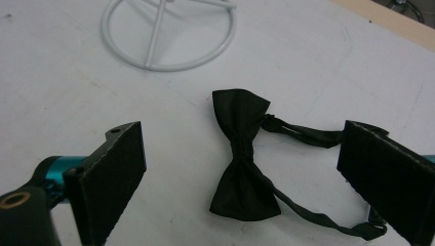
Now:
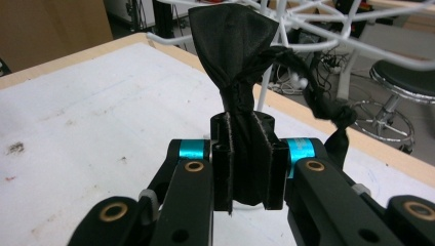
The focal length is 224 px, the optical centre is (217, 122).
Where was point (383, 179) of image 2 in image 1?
[359, 38]
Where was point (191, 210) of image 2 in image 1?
on the gripper
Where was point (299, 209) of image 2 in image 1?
on the gripper
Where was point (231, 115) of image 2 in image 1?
on the gripper
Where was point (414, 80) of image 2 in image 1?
out of view
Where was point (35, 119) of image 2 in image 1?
out of view
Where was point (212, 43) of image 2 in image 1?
moved
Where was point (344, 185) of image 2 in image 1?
on the gripper
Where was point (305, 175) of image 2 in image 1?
on the gripper
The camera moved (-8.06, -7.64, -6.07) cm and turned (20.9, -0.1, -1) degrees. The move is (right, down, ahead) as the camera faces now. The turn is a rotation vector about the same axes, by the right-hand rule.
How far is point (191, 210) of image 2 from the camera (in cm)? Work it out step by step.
In image 1: it moves with the camera, so can't triangulate
Depth ≈ 5.2 cm
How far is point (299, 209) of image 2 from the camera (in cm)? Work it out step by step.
In image 1: it moves with the camera, so can't triangulate
Depth ≈ 6.9 cm
